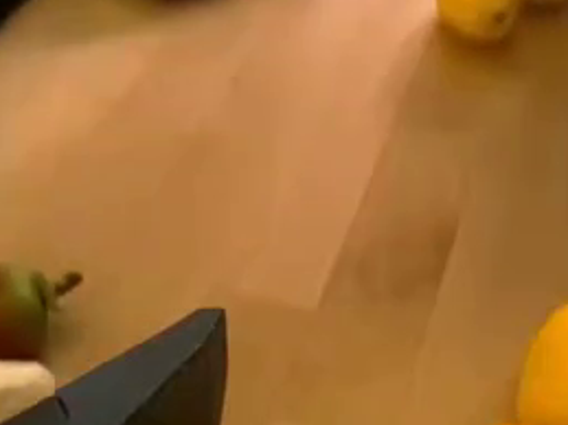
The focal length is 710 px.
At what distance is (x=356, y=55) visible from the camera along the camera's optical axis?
0.405m

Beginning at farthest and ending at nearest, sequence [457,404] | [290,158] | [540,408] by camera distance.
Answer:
1. [290,158]
2. [457,404]
3. [540,408]

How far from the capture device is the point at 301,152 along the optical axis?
0.359 metres

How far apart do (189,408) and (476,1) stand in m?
0.350

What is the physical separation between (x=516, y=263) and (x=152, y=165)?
0.181 m

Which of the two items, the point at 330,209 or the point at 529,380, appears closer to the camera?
the point at 529,380

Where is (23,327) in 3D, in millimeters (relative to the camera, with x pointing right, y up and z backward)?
(-98, -44, -276)

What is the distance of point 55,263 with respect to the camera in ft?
1.059

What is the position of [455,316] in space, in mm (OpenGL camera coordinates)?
(73, -44, -297)

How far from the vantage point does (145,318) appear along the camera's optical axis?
30.3cm

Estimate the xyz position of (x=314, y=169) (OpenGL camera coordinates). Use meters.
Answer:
(0.016, 0.021, -0.352)

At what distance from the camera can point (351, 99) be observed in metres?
0.381

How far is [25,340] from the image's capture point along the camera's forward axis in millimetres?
277

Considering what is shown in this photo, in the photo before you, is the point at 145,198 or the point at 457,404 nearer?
the point at 457,404

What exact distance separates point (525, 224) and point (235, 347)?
145 mm

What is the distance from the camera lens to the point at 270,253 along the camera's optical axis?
1.054 ft

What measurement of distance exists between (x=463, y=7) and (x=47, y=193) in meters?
0.242

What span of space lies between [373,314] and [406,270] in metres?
0.027

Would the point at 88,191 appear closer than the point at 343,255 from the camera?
No

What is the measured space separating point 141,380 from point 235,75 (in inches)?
12.99

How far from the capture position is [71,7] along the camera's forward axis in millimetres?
440

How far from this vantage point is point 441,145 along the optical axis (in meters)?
0.358

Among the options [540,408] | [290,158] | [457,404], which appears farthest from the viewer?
[290,158]
